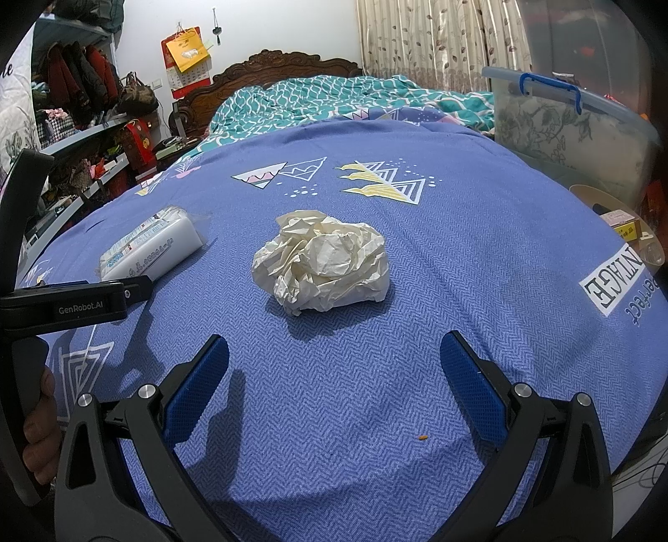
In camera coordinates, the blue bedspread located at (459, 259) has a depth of 156 mm.
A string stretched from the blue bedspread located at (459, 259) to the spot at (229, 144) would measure 624 mm.
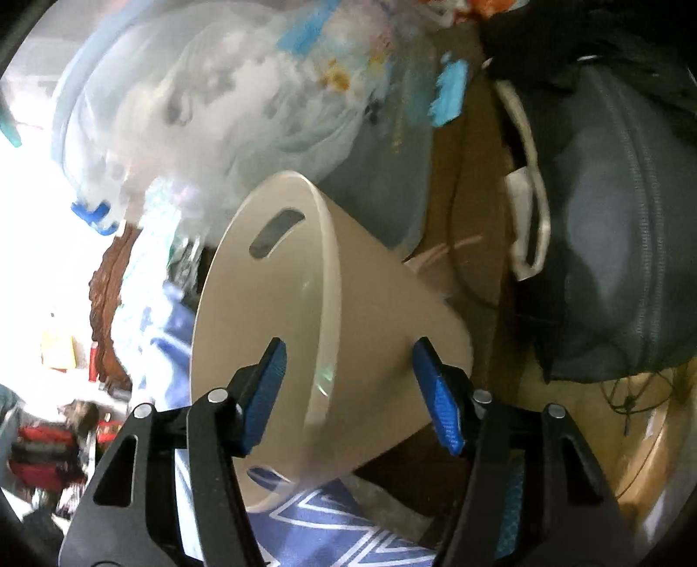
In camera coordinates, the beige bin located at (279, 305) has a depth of 238 mm.
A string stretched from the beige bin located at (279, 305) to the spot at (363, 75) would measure 249 mm.
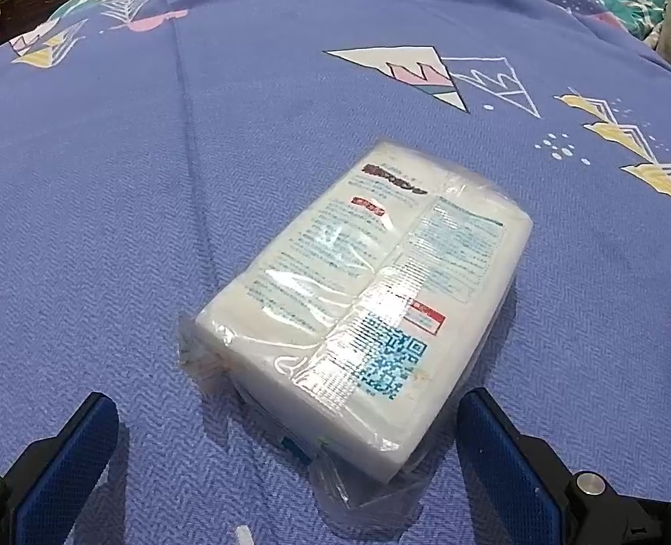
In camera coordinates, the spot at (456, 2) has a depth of 404 mm.
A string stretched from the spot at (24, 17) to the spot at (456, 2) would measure 1739 mm.
